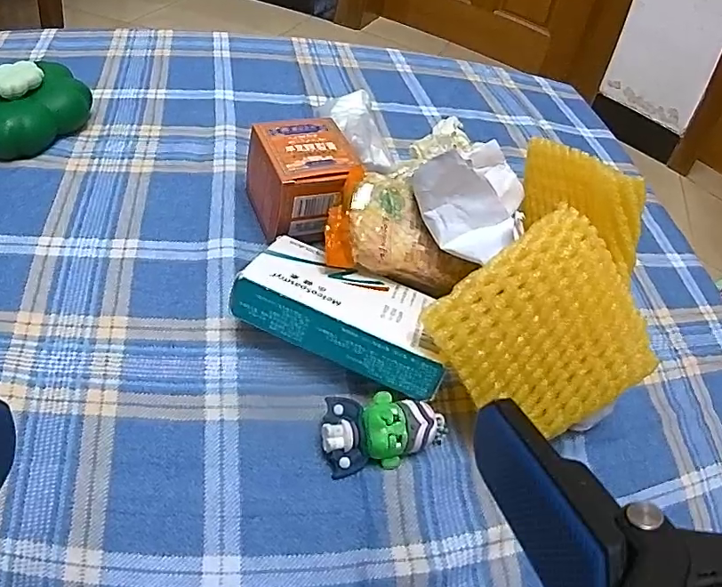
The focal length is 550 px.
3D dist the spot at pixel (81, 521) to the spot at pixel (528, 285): 7.1 inches.
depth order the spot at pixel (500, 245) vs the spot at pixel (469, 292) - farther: The spot at pixel (500, 245).
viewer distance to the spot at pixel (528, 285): 7.7 inches.
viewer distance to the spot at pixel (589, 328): 7.9 inches.
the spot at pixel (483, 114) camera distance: 16.2 inches.
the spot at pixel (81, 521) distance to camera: 6.4 inches.
